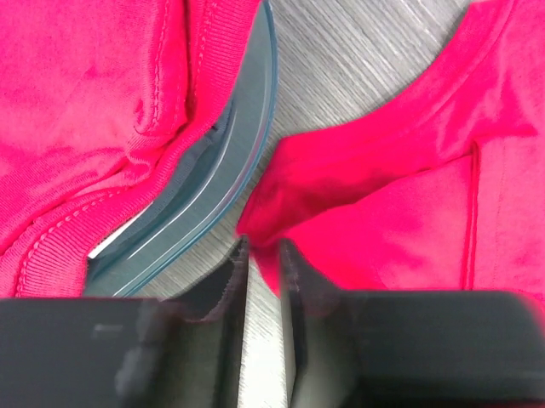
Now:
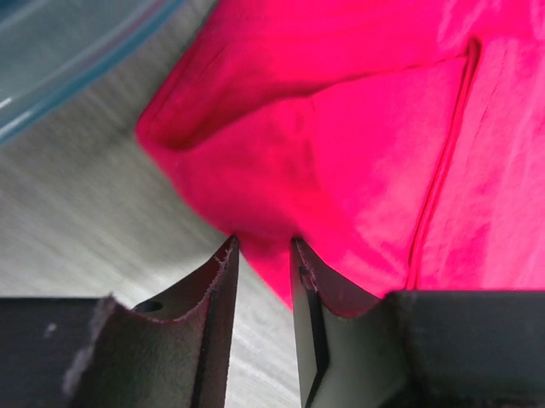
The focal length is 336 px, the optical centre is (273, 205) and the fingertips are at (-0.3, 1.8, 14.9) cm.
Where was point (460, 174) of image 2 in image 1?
[490, 248]
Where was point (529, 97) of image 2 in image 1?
[541, 178]
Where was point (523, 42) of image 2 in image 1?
[521, 137]
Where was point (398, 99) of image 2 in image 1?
[415, 195]
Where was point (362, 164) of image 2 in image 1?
[390, 248]
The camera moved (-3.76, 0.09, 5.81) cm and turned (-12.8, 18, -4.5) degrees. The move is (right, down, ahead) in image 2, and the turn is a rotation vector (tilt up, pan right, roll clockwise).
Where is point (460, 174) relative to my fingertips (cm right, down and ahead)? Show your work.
Match in image 1: (490, 248)
Lens distortion: small
With the camera's turn undone = (490, 248) rotated by (12.8, -18, 4.5) degrees = (360, 182)
Shift in x = 360 - 460 = -100 px
Pixels from centre = 360 - 273 = 87 px
Depth = (focal length * move right - pixels from centre * move ahead) / shift = (336 * (-3.76) - 87 * 5.81) / (-100) = (-1263.36 - 505.47) / (-100) = -1768.83 / (-100) = 17.7 cm
Right of the camera = (x - centre x) * depth / focal length = (460 - 273) * 17.7 / 336 = 9.9 cm
Down from the camera = (y - centre y) * depth / focal length = (174 - 205) * 17.7 / 336 = -1.6 cm
From the fingertips = (right, down, depth) - fingertips = (9.9, -1.6, 17.7) - (-0.3, 1.8, 14.9) = (10.2, -3.4, 2.8) cm
Is that point where the fingertips would close? no
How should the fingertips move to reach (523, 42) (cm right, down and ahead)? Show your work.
Match in image 1: (521, 137)
Lens distortion: small
With the camera's turn undone = (521, 137) rotated by (12.8, -18, 4.5) degrees = (401, 86)
Shift in x = 401 - 523 = -122 px
Pixels from centre = 401 - 273 = 128 px
Depth = (focal length * move right - pixels from centre * move ahead) / shift = (336 * (-3.76) - 128 * 5.81) / (-122) = (-1263.36 - 743.68) / (-122) = -2007.04 / (-122) = 16.5 cm
Right of the camera ~ 12.5 cm
Down from the camera ~ -8.1 cm
From the fingertips = (right, down, depth) - fingertips = (12.5, -8.1, 16.5) - (-0.3, 1.8, 14.9) = (12.8, -9.9, 1.6) cm
Is that point where the fingertips would close? no
